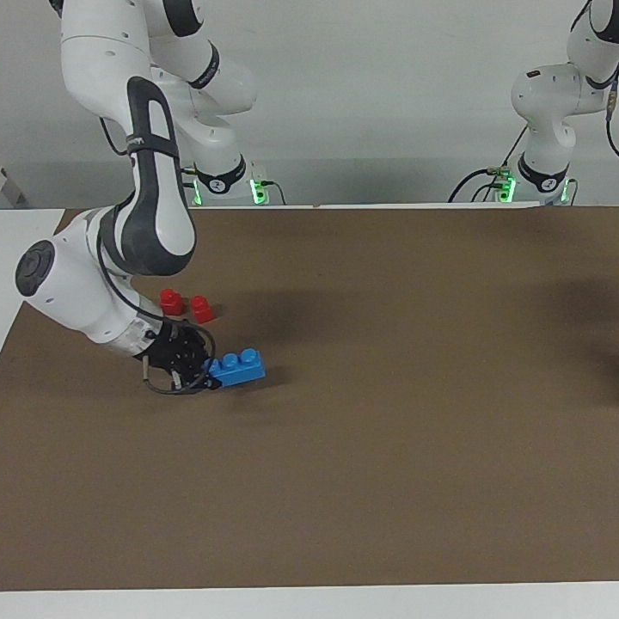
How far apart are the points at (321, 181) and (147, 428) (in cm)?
128.4
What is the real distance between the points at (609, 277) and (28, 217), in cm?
130.2
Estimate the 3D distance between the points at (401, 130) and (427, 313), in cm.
97.7
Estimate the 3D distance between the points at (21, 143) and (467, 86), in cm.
150.2
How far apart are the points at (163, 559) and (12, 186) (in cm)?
170.4
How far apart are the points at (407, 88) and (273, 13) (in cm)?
45.3
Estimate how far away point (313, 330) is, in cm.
104.1
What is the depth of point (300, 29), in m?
1.525
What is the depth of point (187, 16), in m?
0.797
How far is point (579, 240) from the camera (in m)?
1.184
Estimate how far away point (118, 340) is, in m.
0.712
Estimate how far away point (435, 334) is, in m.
1.042
